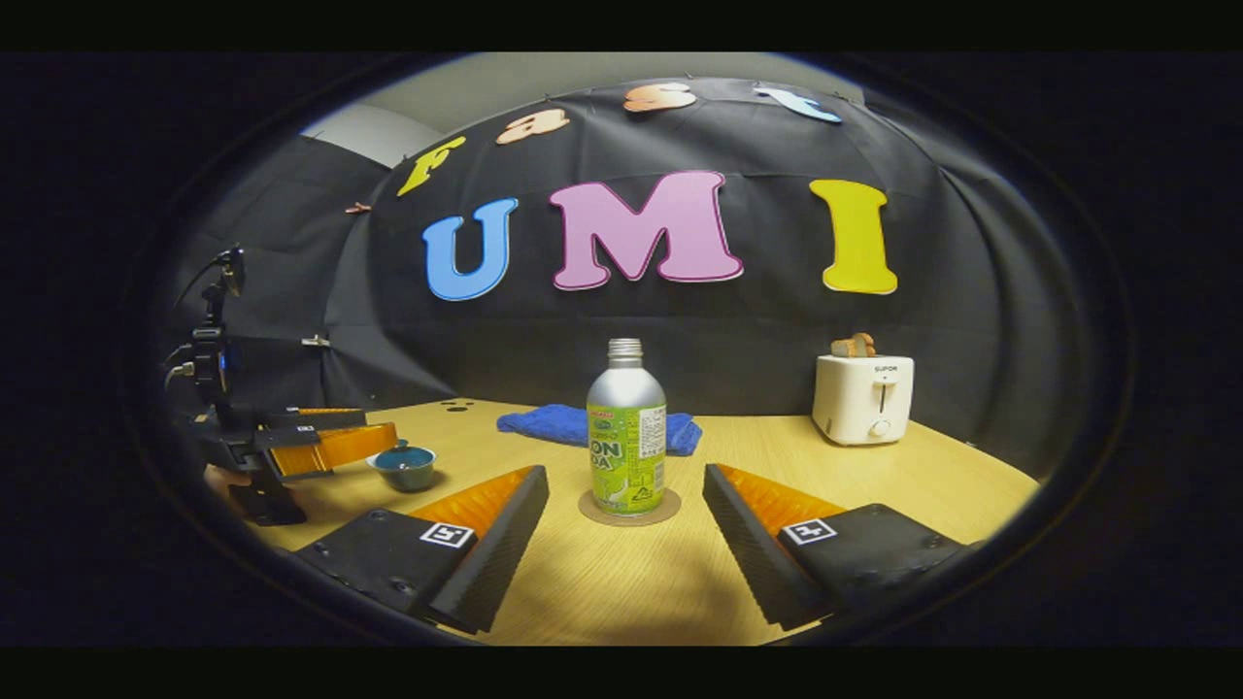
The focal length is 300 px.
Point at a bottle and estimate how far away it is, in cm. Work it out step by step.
Location: (627, 394)
Edge pixels: (588, 427), (665, 427)
Size in the image = 665 - 588 = 77 px
Real size ≈ 5.9 cm
Depth = focal length * real size / size in the image = 300 * 5.9 / 77 = 23.0 cm
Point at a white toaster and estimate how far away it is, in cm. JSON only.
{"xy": [860, 409], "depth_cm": 32.5}
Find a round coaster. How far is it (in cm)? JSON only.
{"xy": [671, 503], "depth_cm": 25.4}
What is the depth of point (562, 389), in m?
0.629
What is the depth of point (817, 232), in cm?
40.2
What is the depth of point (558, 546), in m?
0.187
